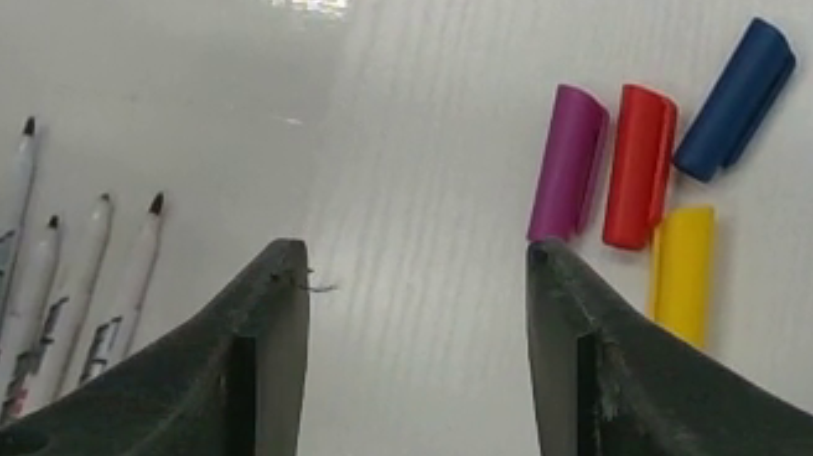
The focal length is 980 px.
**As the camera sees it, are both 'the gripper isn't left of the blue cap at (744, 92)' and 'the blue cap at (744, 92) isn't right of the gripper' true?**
No

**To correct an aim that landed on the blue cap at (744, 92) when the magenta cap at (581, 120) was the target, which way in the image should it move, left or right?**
Left

